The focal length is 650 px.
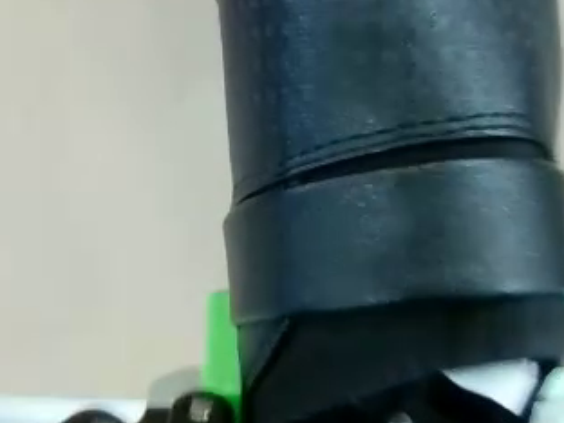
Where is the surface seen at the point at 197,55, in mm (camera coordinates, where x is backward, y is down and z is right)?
(-363, -88, -48)

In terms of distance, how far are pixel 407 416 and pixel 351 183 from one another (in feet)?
0.125

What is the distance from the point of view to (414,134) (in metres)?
0.098

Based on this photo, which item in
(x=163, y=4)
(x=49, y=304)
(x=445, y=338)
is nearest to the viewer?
(x=445, y=338)

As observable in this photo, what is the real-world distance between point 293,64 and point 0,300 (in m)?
0.358

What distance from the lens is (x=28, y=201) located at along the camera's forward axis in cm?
38.6

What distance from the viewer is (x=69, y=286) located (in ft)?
1.292

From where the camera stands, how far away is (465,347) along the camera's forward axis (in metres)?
0.095

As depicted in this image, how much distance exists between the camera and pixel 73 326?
398mm

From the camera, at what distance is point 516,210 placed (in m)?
0.096

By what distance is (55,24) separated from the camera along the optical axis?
14.38 inches

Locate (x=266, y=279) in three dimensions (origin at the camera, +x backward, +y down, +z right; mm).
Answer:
(-106, 11, -2)

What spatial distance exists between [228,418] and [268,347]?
0.048ft

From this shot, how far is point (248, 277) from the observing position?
110 mm

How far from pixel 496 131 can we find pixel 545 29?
0.024 m

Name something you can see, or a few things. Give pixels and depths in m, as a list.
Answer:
- glossy shoe (389,26): 0.098 m

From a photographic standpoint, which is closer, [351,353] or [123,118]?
[351,353]
